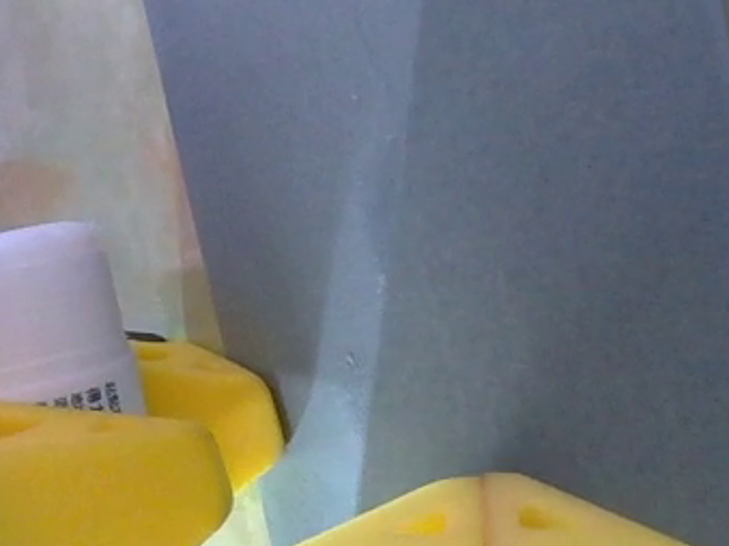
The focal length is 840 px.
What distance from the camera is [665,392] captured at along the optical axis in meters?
0.095

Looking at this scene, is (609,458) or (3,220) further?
(3,220)

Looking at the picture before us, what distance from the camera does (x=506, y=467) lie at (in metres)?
0.117

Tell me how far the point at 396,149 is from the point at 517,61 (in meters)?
0.025

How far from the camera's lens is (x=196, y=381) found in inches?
6.02

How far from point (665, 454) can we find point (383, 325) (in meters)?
0.048

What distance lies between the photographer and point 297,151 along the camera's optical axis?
5.36 inches

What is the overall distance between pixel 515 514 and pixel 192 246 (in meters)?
0.102

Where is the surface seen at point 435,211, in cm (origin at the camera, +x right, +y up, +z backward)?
(1.0, 0.9, -11.6)

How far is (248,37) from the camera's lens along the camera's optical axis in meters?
0.139

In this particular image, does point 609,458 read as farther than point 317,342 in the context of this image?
No

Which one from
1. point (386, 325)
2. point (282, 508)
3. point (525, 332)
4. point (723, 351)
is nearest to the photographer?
point (723, 351)

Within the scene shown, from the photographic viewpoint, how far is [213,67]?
14.8cm

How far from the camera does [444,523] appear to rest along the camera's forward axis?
8.2cm

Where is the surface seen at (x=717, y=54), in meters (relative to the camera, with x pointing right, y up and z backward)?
(0.036, 0.022, -0.081)

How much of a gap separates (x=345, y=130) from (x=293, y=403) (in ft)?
0.172

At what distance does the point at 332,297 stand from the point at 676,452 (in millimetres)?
61

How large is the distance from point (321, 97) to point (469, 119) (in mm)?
30

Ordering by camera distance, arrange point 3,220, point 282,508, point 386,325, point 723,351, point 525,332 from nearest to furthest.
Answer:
1. point 723,351
2. point 525,332
3. point 386,325
4. point 282,508
5. point 3,220

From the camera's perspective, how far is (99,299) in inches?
5.52

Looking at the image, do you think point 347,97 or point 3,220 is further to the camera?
point 3,220

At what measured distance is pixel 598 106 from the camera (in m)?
0.093

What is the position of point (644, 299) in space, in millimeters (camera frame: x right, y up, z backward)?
(32, -3, -94)
